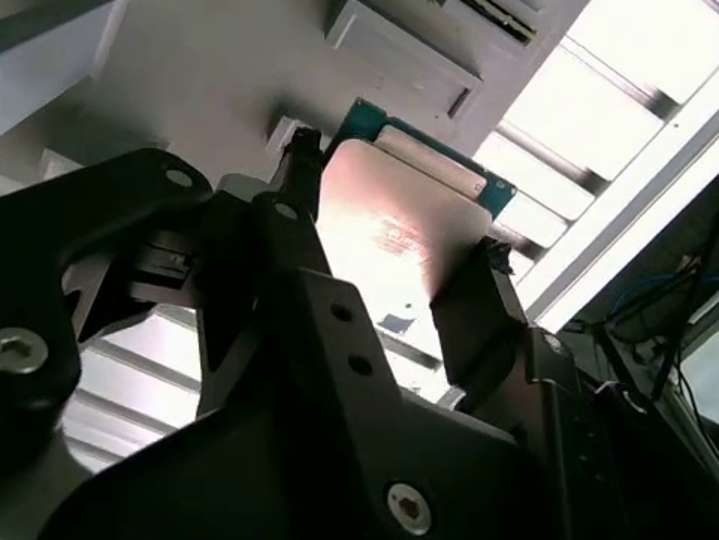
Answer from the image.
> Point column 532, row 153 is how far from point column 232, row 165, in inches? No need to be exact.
5
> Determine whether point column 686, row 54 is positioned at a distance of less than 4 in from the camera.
No.
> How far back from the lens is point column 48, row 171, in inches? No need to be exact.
8
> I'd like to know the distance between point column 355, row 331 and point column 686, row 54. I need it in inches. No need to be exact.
8
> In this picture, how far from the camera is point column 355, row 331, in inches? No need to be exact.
3
